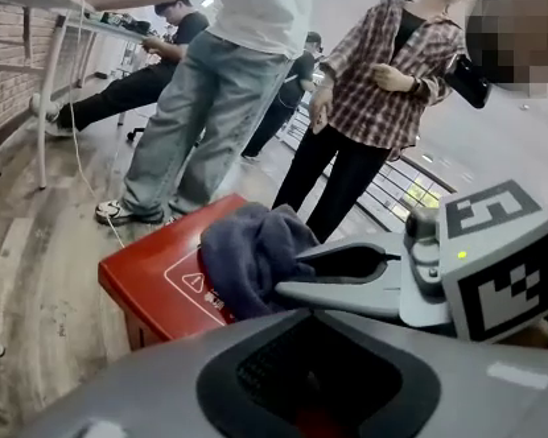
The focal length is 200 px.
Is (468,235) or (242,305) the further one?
(242,305)

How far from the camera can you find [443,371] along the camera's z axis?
37 millimetres

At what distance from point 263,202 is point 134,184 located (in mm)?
932

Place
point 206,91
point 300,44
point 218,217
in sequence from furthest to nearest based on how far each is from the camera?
1. point 206,91
2. point 300,44
3. point 218,217

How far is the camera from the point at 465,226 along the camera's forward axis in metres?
0.08

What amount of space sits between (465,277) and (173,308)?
17.6cm

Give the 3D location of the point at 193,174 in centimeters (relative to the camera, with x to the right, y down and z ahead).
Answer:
(-32.0, -17.2, 76.9)

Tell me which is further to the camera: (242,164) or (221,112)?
(242,164)

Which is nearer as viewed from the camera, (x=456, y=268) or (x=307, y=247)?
(x=456, y=268)

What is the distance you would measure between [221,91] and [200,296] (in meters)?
0.68

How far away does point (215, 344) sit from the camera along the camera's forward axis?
69 millimetres

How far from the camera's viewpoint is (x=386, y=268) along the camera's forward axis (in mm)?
127

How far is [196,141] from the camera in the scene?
0.79 meters

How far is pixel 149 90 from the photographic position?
1017mm

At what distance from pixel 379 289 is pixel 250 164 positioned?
2133 millimetres

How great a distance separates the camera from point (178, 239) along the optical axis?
0.601 feet

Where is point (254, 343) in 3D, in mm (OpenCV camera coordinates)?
(-9, 48, 70)

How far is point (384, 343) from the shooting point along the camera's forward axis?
59 millimetres

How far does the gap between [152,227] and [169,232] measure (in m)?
0.82

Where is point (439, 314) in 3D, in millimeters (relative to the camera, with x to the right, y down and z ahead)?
(84, 52, 77)

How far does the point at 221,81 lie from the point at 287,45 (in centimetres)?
24.6

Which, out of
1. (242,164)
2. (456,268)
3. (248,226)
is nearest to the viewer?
(456,268)

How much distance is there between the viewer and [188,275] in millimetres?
160
